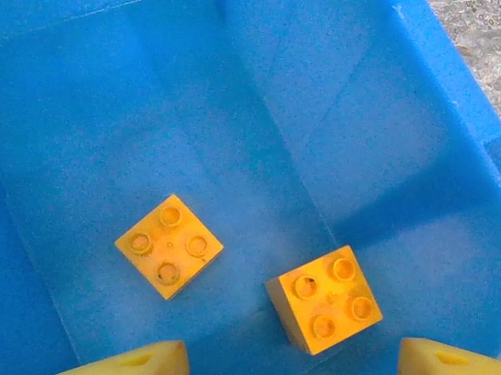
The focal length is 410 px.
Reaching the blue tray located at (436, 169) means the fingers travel 1.6 inches right, 1.3 inches up and 1.6 inches forward.
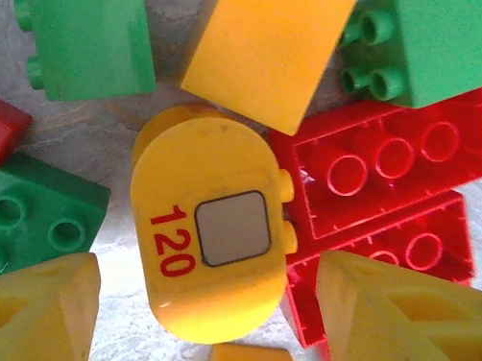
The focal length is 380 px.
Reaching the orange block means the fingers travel 0.6 inches right, 2.2 inches up and 0.9 inches forward.
